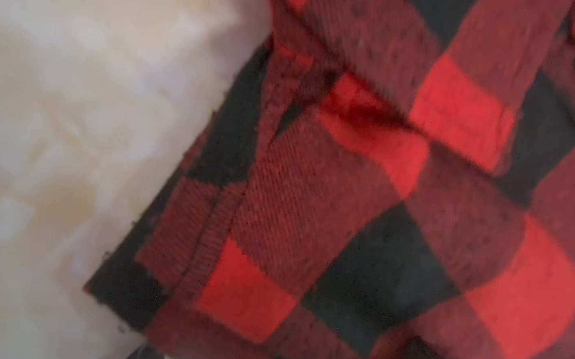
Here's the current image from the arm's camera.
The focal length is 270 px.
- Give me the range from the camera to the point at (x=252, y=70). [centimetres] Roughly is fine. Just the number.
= 8
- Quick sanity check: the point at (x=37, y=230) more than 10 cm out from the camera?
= no
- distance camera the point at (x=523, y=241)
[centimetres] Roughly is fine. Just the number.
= 10
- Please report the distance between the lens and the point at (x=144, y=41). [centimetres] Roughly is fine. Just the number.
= 7
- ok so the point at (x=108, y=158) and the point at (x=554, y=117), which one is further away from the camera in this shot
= point at (x=554, y=117)
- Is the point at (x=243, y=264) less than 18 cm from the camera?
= yes
